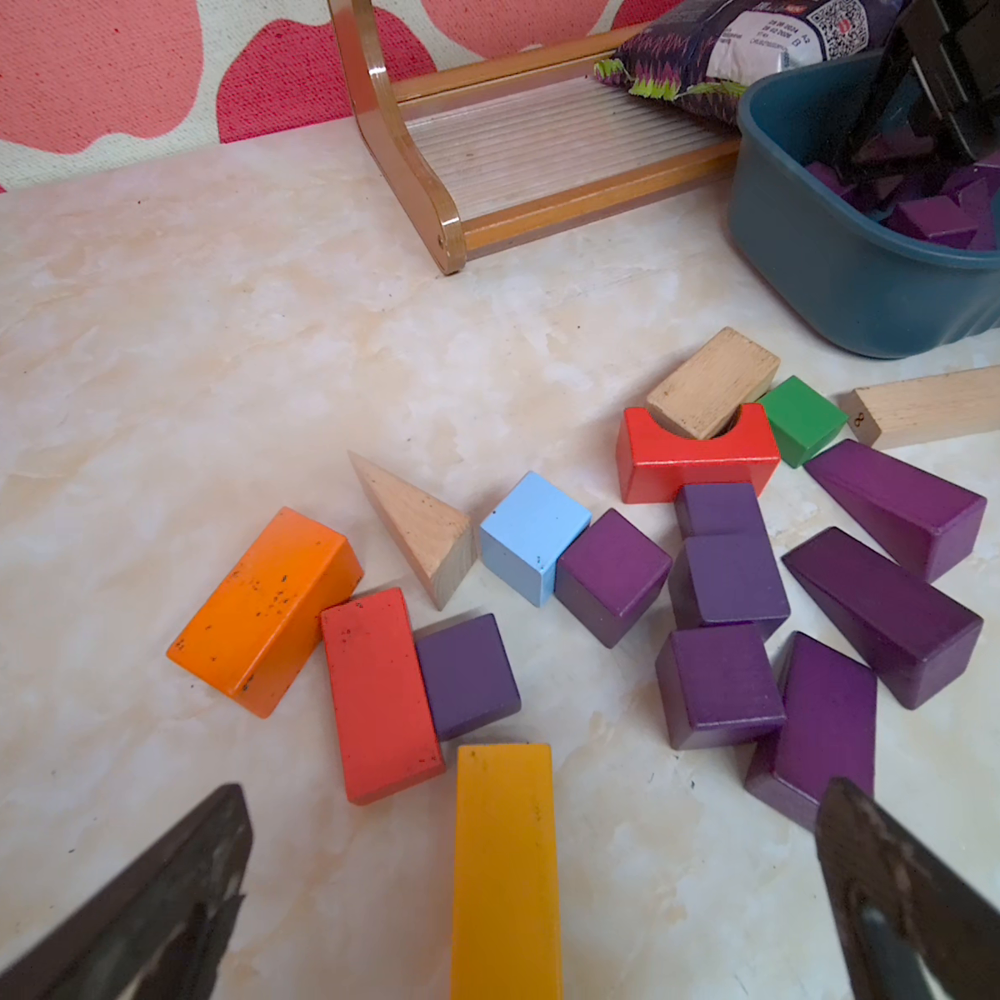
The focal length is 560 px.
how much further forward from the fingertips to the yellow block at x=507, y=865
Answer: About 3.4 cm.
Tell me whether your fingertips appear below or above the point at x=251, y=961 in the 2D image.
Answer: Above.
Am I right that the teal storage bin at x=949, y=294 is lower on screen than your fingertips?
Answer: No.
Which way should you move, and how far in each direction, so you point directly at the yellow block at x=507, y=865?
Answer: 0.5 cm to the left, 7.2 cm down.
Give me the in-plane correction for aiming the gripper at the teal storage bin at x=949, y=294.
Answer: 18.2 cm to the right, 4.9 cm up.
